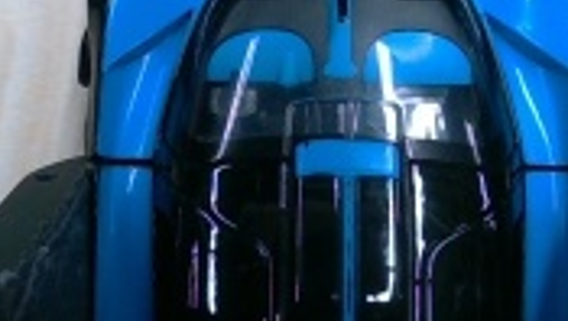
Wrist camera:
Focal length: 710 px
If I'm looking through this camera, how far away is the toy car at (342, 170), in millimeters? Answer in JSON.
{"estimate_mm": 71}
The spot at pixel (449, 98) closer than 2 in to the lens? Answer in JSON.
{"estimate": false}
